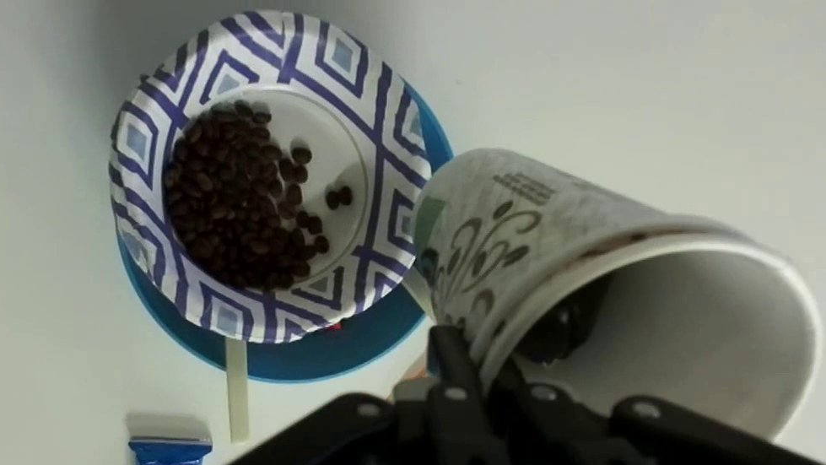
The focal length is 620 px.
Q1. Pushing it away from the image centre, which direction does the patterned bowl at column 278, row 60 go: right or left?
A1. left

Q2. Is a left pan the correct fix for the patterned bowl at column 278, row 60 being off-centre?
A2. yes

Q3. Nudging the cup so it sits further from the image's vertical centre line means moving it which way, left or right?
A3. right

